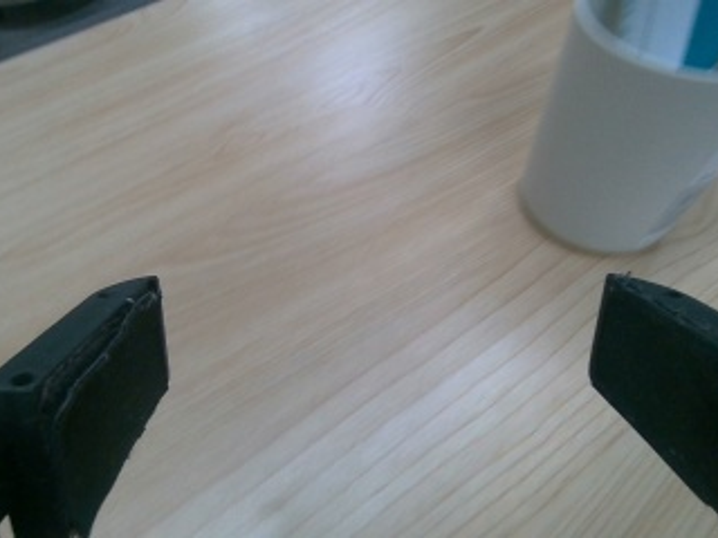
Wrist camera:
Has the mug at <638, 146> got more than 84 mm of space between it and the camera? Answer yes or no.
yes
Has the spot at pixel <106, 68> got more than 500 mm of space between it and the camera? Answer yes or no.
no
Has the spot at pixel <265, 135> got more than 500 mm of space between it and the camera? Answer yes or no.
no
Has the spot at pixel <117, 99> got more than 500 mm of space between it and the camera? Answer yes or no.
no
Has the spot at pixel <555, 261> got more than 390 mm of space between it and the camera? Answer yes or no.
no
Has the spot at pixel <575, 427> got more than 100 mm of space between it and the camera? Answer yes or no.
yes
